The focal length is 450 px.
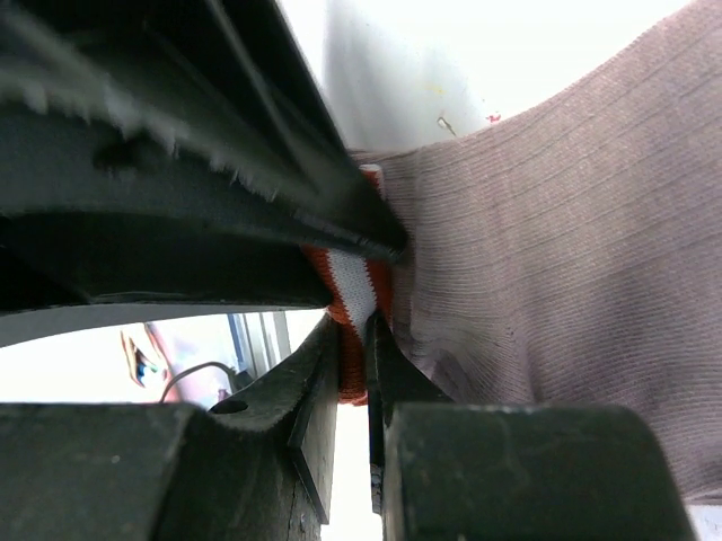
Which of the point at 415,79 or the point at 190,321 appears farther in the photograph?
the point at 190,321

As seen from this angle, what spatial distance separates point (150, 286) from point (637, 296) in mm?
102

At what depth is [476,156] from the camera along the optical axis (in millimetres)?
107

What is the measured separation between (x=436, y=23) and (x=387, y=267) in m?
0.068

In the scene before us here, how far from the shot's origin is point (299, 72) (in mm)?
104

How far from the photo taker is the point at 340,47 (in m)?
0.133

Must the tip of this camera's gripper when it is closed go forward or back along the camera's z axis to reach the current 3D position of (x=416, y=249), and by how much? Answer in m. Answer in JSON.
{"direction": "back", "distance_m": 0.021}

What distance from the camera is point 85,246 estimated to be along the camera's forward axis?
0.300 ft

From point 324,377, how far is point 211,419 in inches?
2.51

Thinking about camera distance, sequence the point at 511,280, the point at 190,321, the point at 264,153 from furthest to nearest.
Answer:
the point at 190,321
the point at 511,280
the point at 264,153

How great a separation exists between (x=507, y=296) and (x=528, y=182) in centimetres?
2.8

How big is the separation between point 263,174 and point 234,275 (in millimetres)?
45

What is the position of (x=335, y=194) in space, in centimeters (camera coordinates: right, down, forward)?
(-0.8, -1.7, 10.1)

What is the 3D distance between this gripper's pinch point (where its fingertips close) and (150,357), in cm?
66.6

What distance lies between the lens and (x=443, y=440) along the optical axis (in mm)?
32

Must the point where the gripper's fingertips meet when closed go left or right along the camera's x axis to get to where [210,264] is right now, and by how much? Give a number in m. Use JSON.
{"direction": "left", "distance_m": 0.035}

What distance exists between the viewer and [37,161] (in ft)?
0.167

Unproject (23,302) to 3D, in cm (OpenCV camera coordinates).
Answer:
(-6.4, 0.6, 8.0)

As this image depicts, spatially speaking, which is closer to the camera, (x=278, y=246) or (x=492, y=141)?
(x=492, y=141)

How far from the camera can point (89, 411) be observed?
3.4 centimetres

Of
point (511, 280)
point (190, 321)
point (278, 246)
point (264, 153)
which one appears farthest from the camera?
point (190, 321)

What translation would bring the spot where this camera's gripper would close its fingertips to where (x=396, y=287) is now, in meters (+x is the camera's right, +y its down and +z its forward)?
(0.014, -0.012, -0.010)

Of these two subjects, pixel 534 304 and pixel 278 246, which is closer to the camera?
pixel 534 304

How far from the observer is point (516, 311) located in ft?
0.353

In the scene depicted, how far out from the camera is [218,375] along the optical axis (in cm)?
41.2

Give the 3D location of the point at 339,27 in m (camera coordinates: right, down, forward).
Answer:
(-0.009, -0.071, 0.130)
